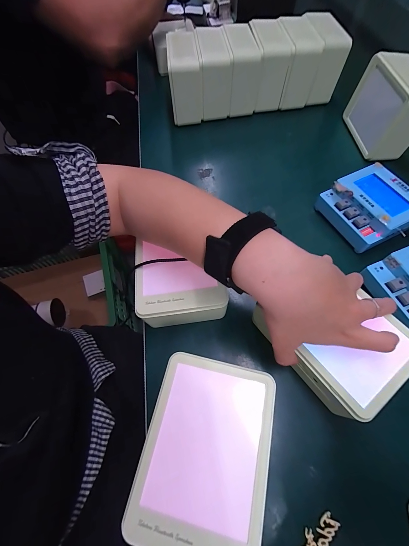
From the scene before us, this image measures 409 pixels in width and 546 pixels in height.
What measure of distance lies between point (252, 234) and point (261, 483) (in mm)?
196

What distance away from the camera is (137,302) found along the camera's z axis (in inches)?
10.17

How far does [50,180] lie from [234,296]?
23.5 centimetres

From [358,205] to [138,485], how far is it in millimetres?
396

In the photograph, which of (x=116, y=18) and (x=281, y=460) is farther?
(x=116, y=18)

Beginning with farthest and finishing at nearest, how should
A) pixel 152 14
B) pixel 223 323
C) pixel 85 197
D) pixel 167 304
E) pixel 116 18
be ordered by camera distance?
pixel 152 14 > pixel 116 18 > pixel 223 323 > pixel 167 304 > pixel 85 197

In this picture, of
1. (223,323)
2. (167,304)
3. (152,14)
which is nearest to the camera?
(167,304)

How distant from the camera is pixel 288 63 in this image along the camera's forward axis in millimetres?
425

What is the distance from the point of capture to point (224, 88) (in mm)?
444

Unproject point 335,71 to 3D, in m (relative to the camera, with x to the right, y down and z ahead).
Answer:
(0.248, -0.382, 0.447)

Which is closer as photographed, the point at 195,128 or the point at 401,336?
the point at 401,336

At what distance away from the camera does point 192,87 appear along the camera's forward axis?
1.411 ft

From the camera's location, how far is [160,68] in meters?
0.57

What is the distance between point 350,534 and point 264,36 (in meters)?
0.71

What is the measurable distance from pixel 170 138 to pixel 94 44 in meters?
0.20

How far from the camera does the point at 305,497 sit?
0.714 ft

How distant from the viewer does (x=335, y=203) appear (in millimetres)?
341

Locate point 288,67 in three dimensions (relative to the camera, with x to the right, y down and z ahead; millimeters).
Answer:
(153, -374, 429)

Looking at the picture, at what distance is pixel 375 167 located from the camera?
344mm

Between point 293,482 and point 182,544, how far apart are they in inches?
4.43

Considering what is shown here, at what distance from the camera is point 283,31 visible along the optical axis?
1.464 feet

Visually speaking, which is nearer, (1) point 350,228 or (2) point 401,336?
(2) point 401,336

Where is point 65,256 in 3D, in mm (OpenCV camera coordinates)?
(-589, -68, 998)
